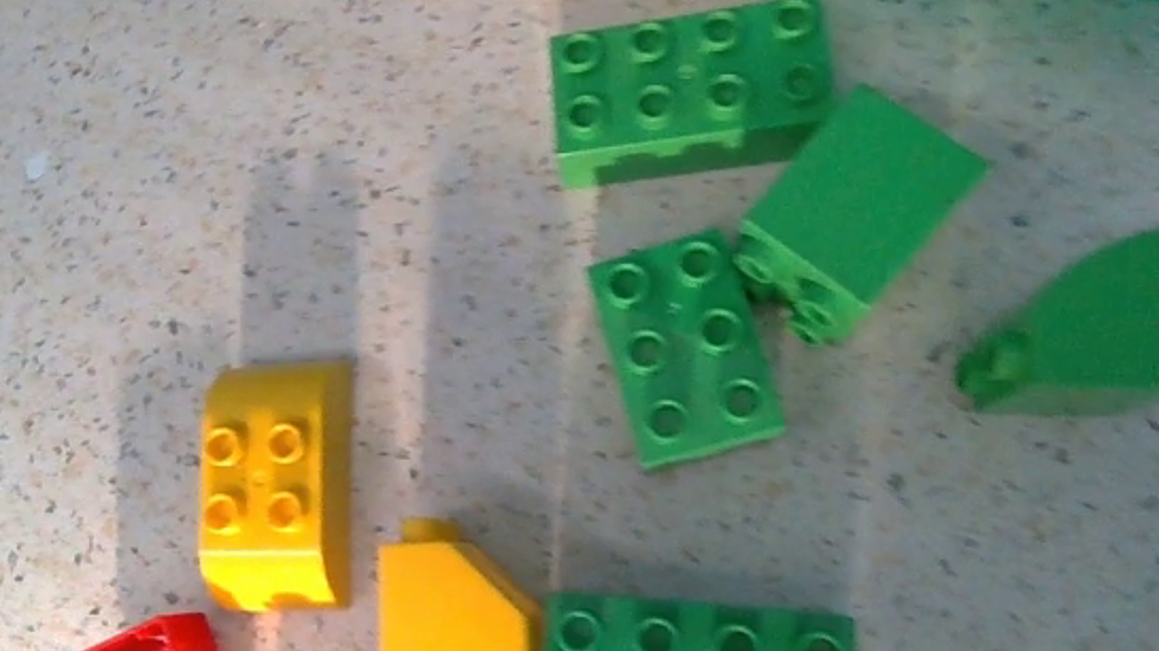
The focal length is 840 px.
[request] In image coordinates where y increases downward, which object has the smaller y value: the yellow sloped brick at (x=451, y=613) or the yellow rounded brick at (x=279, y=481)?
[reply] the yellow rounded brick
[request] If every pixel's x is replaced by image width minus x, does the loose legos then sit to the right or left of the yellow rounded brick at (x=279, y=481)?
[reply] left
[request] If the image were mirrored left to right before planning, on which side, left or right, would the yellow rounded brick at (x=279, y=481) appear?
[reply] right
[request] If the frame were rotated by one half-turn, where would the loose legos sit relative to the yellow sloped brick at (x=451, y=613), left or right?
[reply] left
[request] Ranking the objects by how close they appear to the image's bottom edge, closest first, does the loose legos rank above the yellow sloped brick at (x=451, y=613)?
[reply] no
[request] If you index the photo as a matrix with rows counted from the top, does the loose legos sit in a later row than the yellow rounded brick at (x=279, y=481)?
[reply] no
